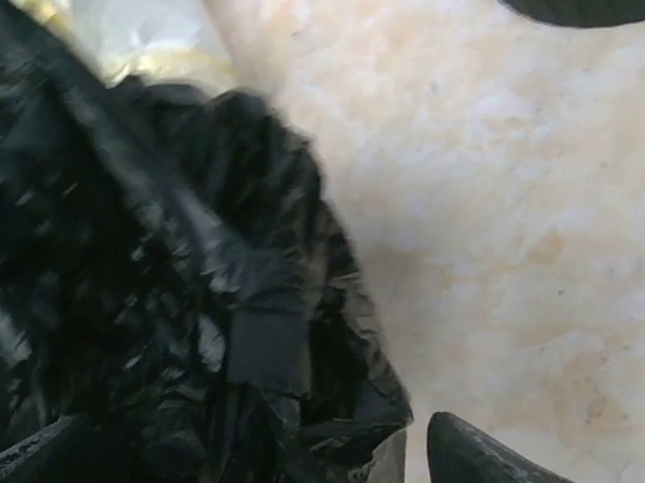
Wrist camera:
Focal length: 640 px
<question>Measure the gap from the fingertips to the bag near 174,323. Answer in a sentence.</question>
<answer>The bag near 174,323 lies roughly 31 millimetres from the fingertips.</answer>
